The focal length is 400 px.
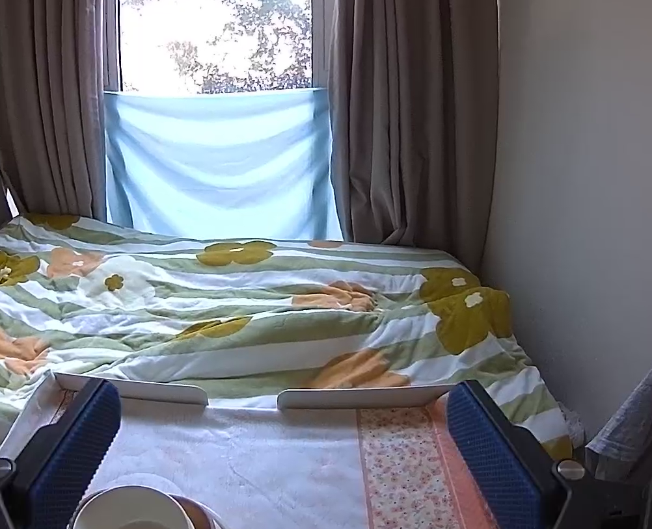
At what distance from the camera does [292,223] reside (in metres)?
1.735

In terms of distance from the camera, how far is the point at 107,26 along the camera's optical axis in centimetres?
129.1

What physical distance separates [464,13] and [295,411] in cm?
142.5

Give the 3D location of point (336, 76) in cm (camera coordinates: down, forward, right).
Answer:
(-70.4, 138.7, 5.1)

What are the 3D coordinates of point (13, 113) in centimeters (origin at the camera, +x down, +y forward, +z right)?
(-66.9, 123.8, -131.3)

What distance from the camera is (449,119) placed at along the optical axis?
1396 millimetres

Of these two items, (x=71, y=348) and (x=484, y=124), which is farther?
(x=484, y=124)

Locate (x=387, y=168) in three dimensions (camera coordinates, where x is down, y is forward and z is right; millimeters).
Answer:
(-355, 1452, 232)

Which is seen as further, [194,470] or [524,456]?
[194,470]

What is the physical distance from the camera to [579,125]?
884 mm

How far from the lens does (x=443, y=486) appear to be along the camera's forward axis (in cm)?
43.6

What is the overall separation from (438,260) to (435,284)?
22.6 centimetres

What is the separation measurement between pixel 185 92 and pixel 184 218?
1.827 ft

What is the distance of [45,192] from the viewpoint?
143.3 cm

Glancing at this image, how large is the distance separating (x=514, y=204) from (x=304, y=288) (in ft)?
2.564

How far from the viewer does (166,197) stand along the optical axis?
1.645 m

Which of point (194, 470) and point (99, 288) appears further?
point (99, 288)

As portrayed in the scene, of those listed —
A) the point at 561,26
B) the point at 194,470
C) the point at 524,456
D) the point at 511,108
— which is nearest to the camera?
the point at 524,456

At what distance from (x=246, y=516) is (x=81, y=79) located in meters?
1.631

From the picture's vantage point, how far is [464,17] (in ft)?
3.961

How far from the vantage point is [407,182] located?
4.765ft

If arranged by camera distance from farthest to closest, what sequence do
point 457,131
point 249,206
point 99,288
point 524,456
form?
point 249,206, point 457,131, point 99,288, point 524,456

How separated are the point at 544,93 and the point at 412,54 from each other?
1.615 feet
